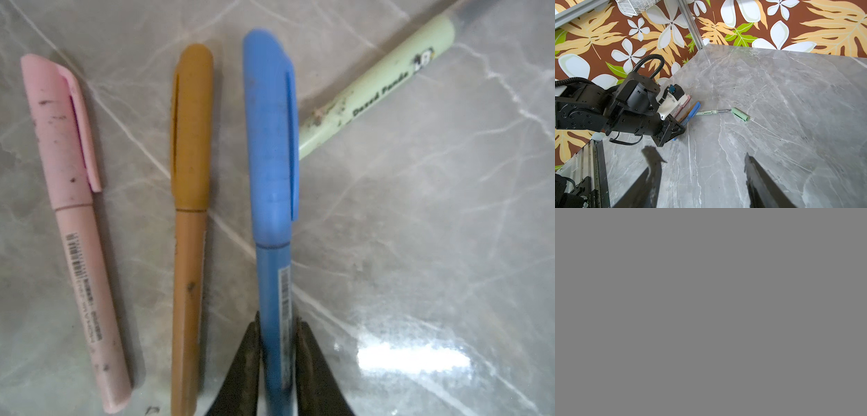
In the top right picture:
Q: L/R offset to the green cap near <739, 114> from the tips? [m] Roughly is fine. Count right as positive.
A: +0.11
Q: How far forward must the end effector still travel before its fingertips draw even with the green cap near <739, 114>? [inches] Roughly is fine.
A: 10
